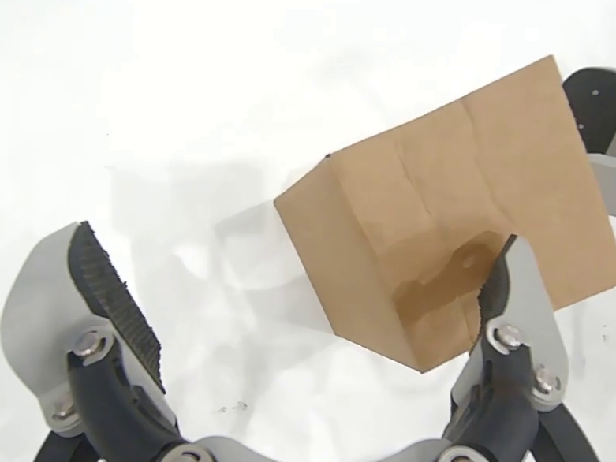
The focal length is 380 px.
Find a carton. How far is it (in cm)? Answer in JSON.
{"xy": [463, 181], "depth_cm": 11.6}
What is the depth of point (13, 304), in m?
0.075
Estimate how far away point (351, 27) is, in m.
0.227
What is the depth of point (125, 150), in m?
0.176
